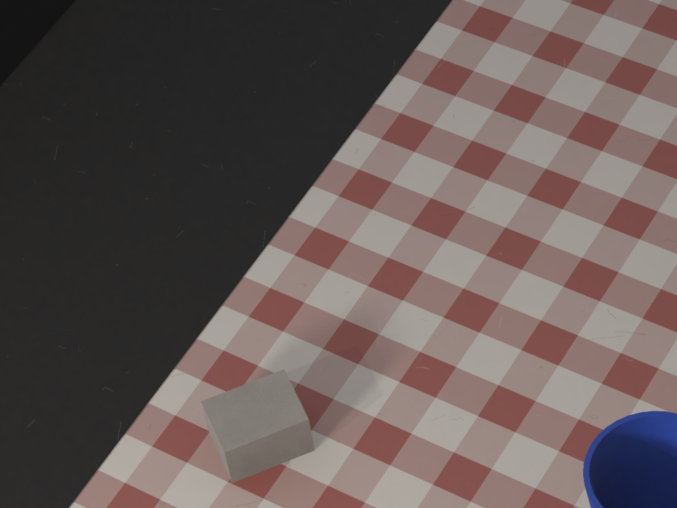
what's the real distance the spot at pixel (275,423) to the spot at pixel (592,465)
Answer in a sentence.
The real-world distance between the spot at pixel (275,423) and the spot at pixel (592,465) is approximately 0.6 feet.
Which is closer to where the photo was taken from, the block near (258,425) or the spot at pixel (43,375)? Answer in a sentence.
Looking at the block near (258,425) and the spot at pixel (43,375), the camera sits closer to the block near (258,425).
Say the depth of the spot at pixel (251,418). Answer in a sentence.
The picture puts the spot at pixel (251,418) at a depth of 4.2 feet.
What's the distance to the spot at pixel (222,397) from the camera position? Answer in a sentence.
From the lens, the spot at pixel (222,397) is about 4.2 feet away.
